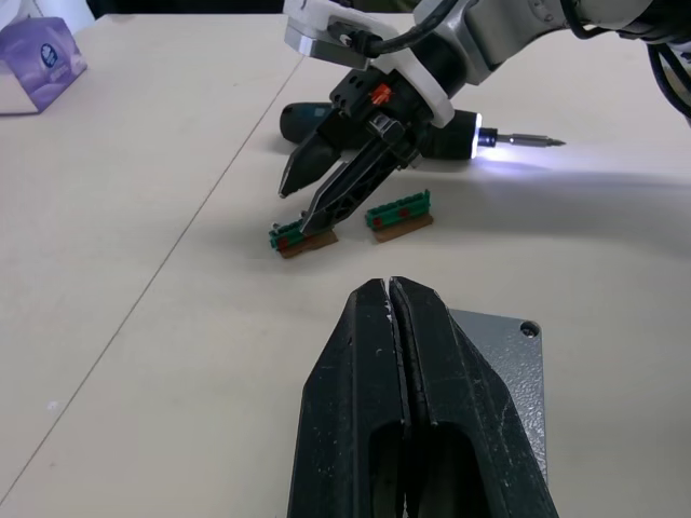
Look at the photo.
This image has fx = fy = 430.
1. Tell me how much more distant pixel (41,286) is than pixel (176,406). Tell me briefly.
Something like 0.070 m.
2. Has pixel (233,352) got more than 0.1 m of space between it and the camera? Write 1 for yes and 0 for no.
1
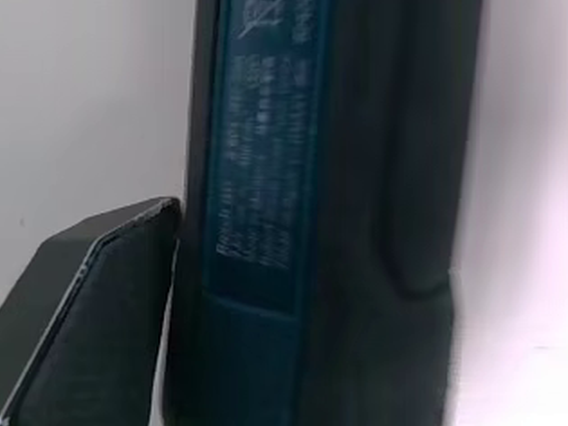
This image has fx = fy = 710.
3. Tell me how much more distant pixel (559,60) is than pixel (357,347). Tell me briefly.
Something like 0.023 m.
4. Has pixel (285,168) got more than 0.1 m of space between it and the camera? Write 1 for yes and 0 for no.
0
